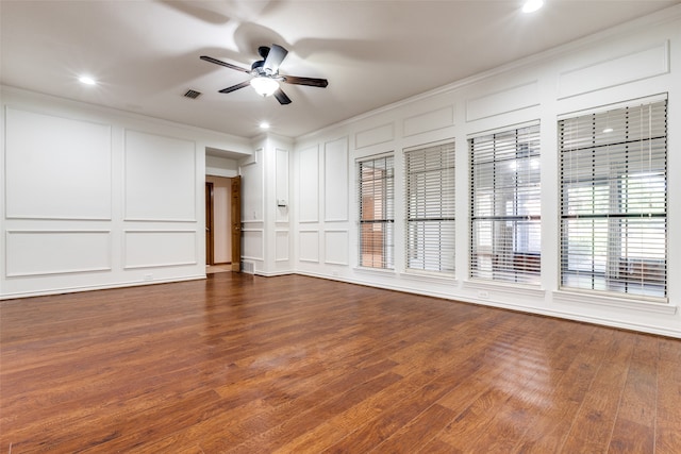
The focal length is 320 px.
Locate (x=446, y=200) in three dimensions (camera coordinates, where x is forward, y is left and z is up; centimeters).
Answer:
(447, -149, 38)

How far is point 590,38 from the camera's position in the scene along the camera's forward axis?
10.6 ft

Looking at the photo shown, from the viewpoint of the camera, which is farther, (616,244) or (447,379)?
(616,244)

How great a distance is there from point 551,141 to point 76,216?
21.7 feet

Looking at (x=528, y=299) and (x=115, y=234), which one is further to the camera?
(x=115, y=234)

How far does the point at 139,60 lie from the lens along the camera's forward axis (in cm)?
368

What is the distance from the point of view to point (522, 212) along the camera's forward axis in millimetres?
3766

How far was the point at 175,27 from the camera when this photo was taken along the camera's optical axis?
10.2 feet

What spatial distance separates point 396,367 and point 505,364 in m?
0.79

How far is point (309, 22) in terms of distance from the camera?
3059 mm

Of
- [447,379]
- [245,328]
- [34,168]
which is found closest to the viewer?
[447,379]

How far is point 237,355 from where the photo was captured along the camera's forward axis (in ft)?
7.85

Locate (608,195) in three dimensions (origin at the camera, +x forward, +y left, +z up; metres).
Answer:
(3.21, -2.71, 0.32)

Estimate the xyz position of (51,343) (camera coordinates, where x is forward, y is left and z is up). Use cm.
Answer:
(267, 243, -99)

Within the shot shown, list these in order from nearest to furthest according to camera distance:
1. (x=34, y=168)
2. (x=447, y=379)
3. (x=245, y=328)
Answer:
(x=447, y=379)
(x=245, y=328)
(x=34, y=168)

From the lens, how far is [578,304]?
3.31 meters

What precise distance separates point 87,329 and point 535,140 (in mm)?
5148

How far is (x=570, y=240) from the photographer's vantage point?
3438 millimetres

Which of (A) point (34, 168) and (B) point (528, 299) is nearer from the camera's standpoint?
(B) point (528, 299)

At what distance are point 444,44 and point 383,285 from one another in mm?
3444

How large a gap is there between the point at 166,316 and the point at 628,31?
555 centimetres

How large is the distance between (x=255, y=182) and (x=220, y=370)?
5164 millimetres

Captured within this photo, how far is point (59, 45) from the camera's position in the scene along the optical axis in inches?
133
